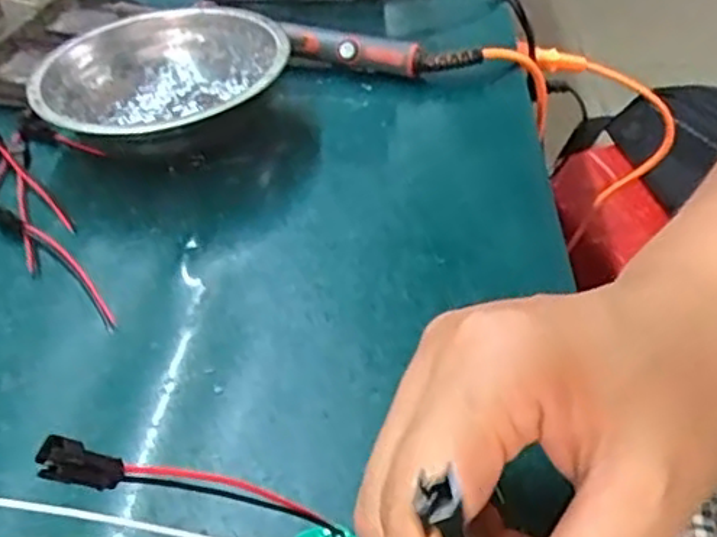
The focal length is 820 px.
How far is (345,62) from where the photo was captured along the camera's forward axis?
461 millimetres

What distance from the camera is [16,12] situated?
50.3cm

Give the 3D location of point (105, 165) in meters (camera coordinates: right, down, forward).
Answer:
(-0.129, -0.052, 0.415)

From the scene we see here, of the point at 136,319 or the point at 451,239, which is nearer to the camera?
the point at 136,319

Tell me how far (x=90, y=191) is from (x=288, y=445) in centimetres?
18.3

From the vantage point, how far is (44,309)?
13.36 inches

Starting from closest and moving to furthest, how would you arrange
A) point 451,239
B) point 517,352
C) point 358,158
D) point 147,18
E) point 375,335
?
point 517,352 < point 375,335 < point 451,239 < point 358,158 < point 147,18

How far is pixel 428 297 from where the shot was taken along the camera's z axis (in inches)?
13.26

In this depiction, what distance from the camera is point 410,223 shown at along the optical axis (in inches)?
14.26

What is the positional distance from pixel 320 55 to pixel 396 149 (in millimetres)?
93

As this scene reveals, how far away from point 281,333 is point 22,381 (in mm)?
100

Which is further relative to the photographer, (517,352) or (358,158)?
(358,158)

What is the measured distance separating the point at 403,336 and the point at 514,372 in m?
0.140

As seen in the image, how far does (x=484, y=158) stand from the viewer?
0.402 m

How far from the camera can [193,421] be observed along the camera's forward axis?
0.951 ft

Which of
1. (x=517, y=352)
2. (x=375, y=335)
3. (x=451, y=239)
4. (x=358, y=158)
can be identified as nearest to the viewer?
(x=517, y=352)

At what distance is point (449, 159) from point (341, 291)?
106 millimetres

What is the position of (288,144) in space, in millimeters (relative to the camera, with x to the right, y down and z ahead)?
(-35, -64, 418)

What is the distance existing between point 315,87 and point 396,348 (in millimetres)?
198

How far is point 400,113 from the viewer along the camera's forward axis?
1.426 feet

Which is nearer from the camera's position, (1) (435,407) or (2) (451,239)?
(1) (435,407)

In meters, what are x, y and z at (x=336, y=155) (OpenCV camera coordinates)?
(-0.011, -0.057, 0.412)

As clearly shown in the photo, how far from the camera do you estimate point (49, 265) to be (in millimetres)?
358
